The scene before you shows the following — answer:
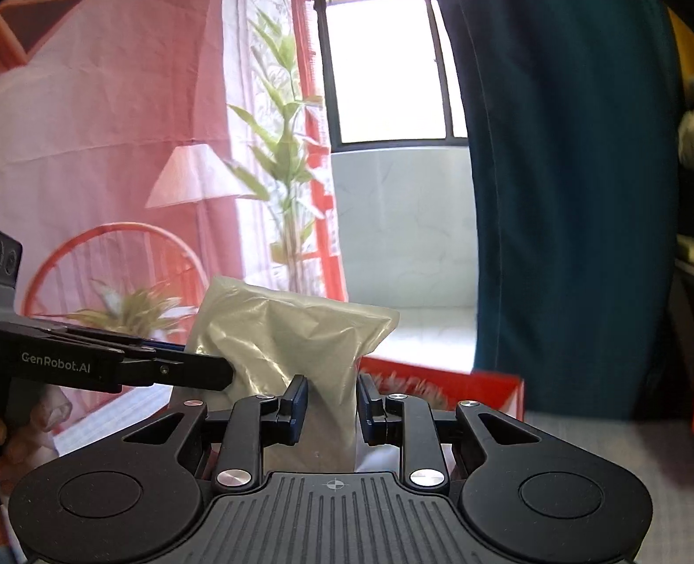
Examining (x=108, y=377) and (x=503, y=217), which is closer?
(x=108, y=377)

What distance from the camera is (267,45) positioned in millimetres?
693

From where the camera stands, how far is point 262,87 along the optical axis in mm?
706

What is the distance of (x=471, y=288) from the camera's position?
1.938 m

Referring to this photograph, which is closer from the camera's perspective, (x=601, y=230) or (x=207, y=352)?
(x=207, y=352)

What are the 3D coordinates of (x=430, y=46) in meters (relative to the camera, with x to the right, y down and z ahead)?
(0.535, -1.482, 1.628)

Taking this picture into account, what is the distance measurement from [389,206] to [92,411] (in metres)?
1.790

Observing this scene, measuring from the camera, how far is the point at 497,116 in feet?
1.073

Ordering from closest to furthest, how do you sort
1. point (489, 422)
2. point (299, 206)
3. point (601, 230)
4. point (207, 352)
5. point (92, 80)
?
point (489, 422)
point (207, 352)
point (601, 230)
point (92, 80)
point (299, 206)

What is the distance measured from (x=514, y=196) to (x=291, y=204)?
2.038 ft

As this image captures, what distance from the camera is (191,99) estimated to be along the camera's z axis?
0.550 meters

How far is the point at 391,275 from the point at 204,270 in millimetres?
1510

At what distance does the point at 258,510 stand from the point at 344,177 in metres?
2.004

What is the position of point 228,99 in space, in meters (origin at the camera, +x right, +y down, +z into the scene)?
(-0.261, -0.419, 0.630)

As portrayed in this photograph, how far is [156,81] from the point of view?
0.471m

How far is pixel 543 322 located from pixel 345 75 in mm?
1989

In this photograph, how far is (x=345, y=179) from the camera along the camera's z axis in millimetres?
1934

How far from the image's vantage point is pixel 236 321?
6.78 inches

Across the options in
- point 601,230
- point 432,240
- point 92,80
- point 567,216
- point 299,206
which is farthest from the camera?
point 432,240

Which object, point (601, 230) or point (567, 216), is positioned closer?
point (601, 230)

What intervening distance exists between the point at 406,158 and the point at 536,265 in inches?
63.88

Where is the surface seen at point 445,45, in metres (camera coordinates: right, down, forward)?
(0.625, -1.491, 1.598)

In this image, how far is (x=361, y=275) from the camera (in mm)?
2093
